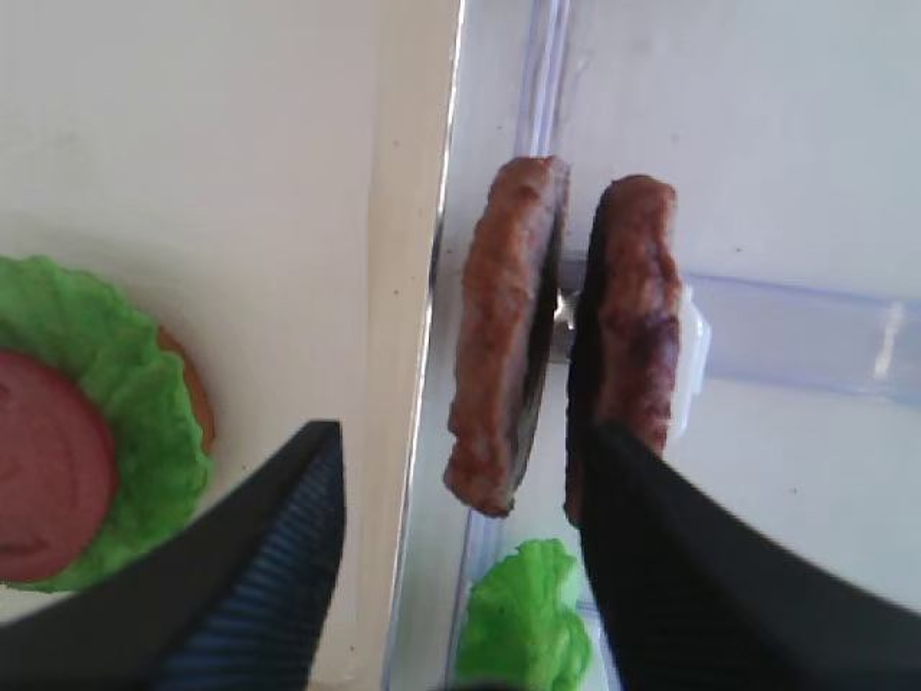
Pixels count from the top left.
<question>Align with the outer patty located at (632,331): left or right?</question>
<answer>right</answer>
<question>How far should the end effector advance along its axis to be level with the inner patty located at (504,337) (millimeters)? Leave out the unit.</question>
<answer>28</answer>
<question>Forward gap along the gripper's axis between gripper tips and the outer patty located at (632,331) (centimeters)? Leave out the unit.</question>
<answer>2.2</answer>
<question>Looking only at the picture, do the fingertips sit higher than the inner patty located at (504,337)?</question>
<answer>no</answer>
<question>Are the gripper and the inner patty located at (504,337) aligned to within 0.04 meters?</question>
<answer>yes</answer>
